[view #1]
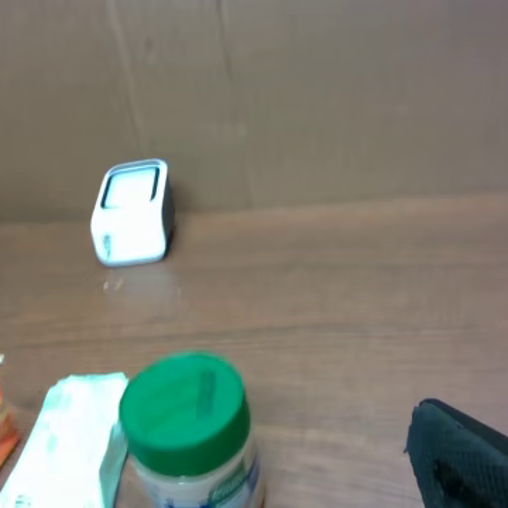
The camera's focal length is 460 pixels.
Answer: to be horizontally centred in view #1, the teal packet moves right.
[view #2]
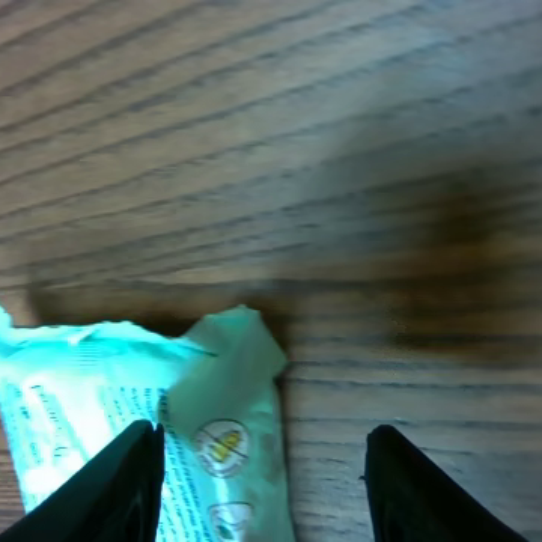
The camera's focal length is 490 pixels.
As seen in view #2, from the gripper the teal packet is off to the left.
